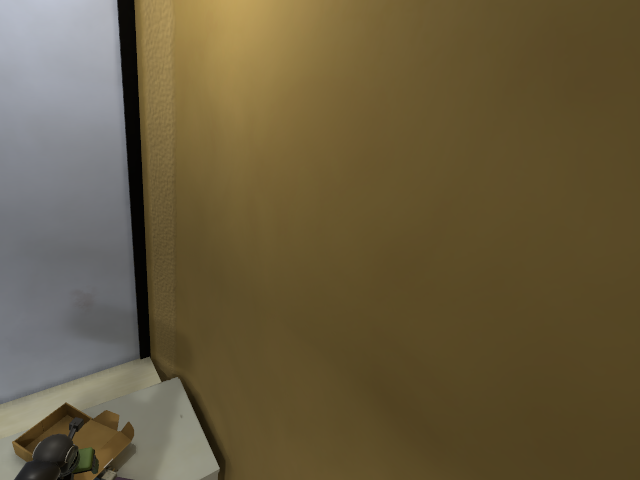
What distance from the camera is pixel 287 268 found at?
73.7cm

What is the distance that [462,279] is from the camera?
1.373 feet

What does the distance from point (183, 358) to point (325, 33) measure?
1349 millimetres

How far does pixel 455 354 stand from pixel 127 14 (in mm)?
1232

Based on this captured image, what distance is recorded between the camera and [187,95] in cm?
101.6

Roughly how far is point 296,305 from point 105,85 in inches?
36.48

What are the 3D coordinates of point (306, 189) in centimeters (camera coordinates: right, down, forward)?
(-2.5, -9.3, 64.5)

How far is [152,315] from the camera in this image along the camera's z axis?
148.2 cm

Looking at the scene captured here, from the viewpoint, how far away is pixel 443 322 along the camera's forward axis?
0.45 m

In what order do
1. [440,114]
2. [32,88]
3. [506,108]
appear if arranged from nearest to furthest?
[506,108] → [440,114] → [32,88]

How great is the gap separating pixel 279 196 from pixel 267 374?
46.0 cm

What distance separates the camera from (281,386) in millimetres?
831

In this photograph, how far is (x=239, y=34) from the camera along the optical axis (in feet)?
2.51

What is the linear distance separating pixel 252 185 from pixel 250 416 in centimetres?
66.7

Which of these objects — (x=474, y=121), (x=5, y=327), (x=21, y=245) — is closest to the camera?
(x=474, y=121)

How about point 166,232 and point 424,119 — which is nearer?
point 424,119

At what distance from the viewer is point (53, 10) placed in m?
0.93

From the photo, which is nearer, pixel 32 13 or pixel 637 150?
pixel 637 150

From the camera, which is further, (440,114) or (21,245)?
(21,245)

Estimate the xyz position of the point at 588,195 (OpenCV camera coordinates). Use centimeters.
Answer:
(23.7, -3.9, 31.0)

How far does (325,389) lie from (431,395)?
0.26 meters

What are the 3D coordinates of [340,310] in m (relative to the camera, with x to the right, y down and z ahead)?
(0.036, 0.123, 0.613)

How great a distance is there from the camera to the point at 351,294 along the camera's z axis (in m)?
0.58
